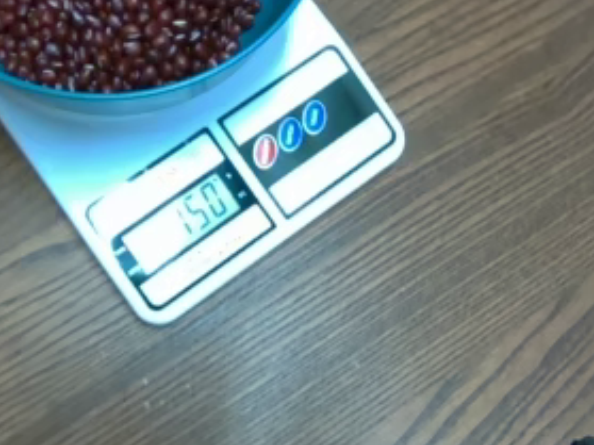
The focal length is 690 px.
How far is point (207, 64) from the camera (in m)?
0.29
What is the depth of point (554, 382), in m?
0.33
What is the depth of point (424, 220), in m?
0.34
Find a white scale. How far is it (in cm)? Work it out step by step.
Location: (190, 182)
Opposite edges: (59, 201), (323, 17)
Size in the image = √((323 - 59)² + (201 - 17)²) = 322 px
Physical size ≈ 15.0 cm
Depth = focal length · physical size / size in the image = 690 · 15.0 / 322 = 32.1 cm
